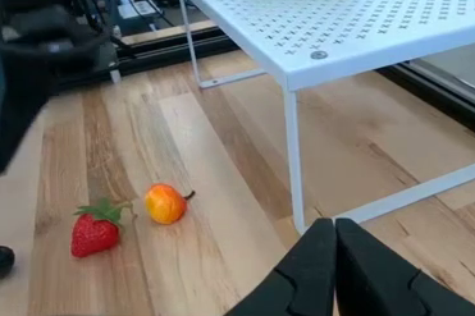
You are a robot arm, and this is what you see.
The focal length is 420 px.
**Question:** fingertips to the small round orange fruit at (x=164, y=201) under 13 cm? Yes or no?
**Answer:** no

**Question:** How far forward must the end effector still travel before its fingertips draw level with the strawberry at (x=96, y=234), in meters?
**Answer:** 0.168 m

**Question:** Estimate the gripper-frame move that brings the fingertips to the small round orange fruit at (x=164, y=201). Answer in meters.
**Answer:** left by 0.115 m, then down by 0.087 m, then forward by 0.198 m

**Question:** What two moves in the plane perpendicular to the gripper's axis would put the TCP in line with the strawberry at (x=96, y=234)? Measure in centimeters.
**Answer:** left by 15.8 cm, then down by 10.0 cm

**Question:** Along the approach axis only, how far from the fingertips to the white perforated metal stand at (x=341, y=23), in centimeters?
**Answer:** 20.4 cm

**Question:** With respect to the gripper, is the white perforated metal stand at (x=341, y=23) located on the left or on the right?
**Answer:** right

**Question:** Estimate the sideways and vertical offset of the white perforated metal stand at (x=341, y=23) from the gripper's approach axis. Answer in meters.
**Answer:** right by 0.019 m, then up by 0.045 m

